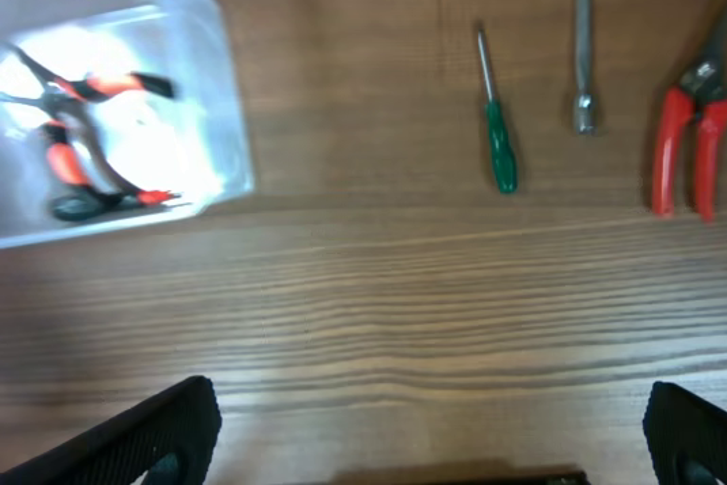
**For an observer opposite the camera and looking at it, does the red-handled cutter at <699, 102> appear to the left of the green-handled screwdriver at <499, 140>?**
Yes

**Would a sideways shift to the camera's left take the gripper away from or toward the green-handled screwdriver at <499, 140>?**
Away from

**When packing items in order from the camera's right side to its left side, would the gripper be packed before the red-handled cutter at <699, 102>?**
No

